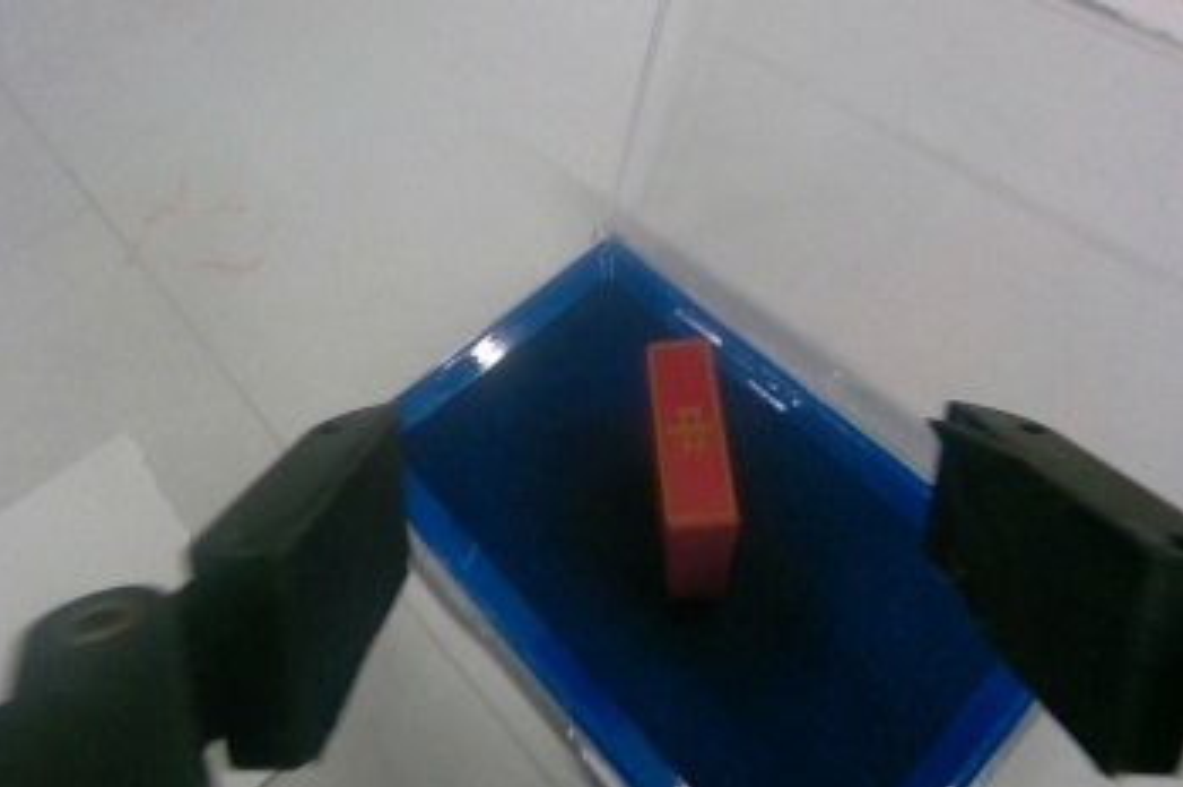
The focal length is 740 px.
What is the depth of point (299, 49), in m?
0.264
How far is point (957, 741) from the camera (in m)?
0.127
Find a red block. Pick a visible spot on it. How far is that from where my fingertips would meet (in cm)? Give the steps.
Where the fingertips would meet: at (660, 449), depth ≈ 11.2 cm
Red block: at (689, 463), depth ≈ 11.1 cm
Ahead = object depth − fingertip depth = 11.1 − 11.2 = -0.1 cm
Right of the fingertips ≈ 0.4 cm
Down from the fingertips ≈ 0.2 cm
Straight-line distance = √(ahead² + right² + down²) = √((-0.1)² + 0.4² + 0.2²) = 0.5 cm
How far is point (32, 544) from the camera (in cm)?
17.7
